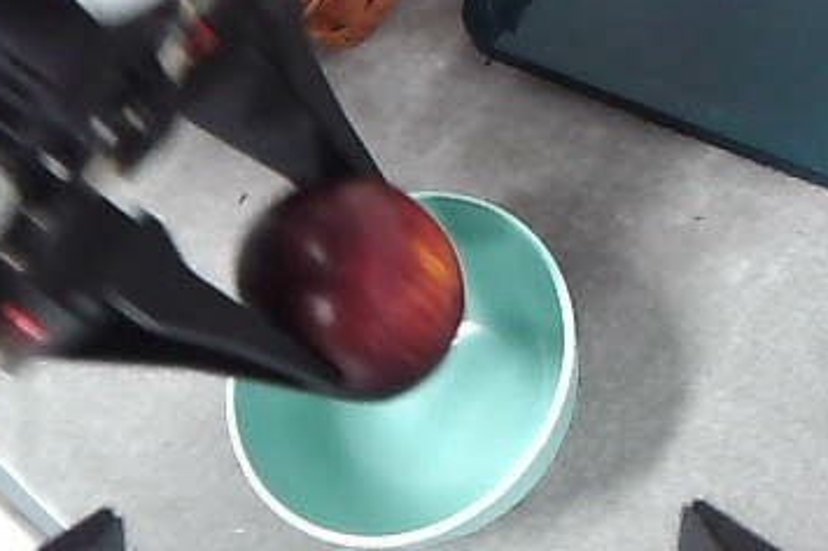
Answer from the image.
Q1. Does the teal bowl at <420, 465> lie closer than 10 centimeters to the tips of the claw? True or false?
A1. false

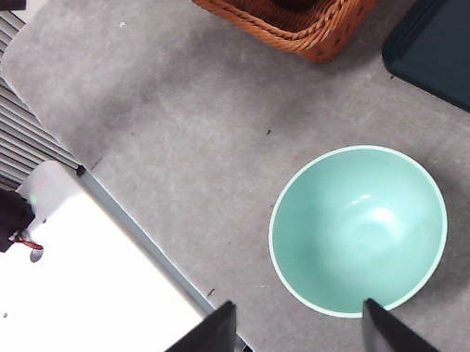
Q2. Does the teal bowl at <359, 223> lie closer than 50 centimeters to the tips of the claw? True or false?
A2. true

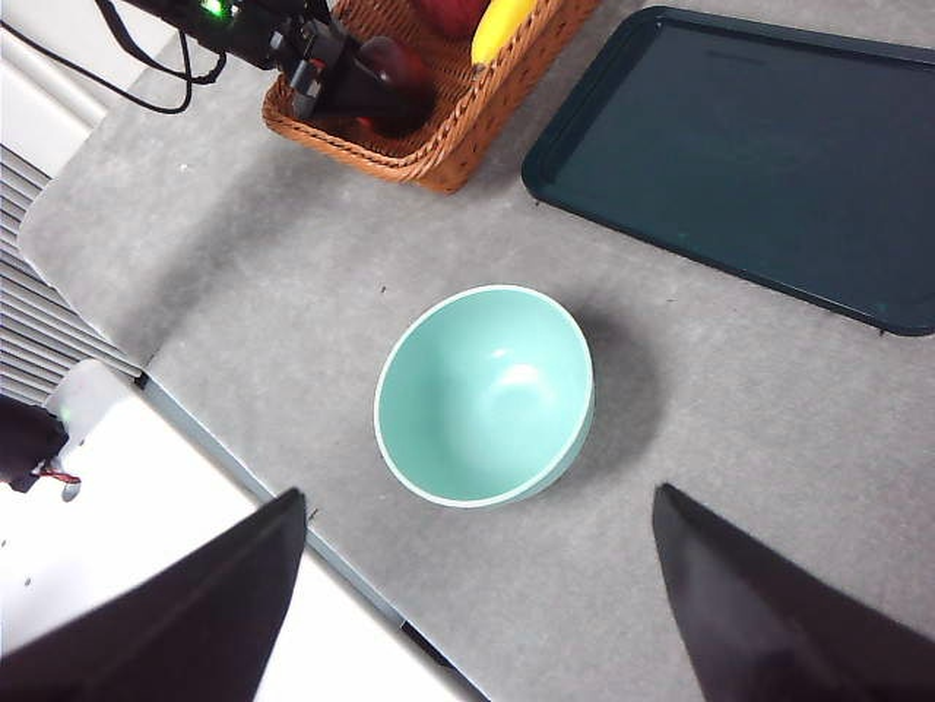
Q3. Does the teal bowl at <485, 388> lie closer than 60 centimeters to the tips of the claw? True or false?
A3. true

